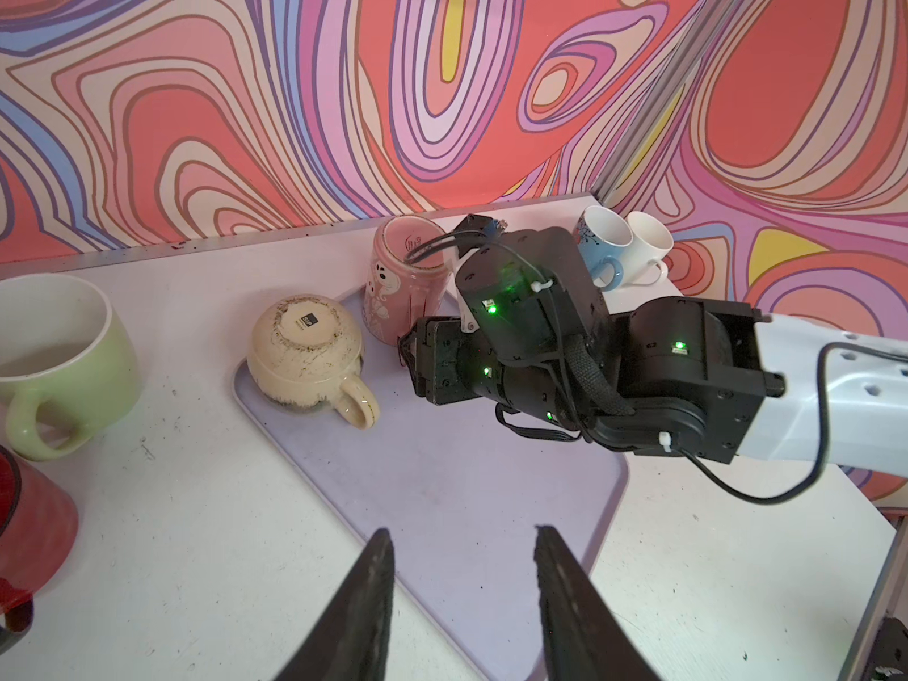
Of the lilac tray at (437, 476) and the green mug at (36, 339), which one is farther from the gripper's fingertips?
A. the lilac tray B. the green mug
B.

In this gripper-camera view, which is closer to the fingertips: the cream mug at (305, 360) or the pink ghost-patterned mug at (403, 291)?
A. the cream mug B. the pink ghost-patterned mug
A.

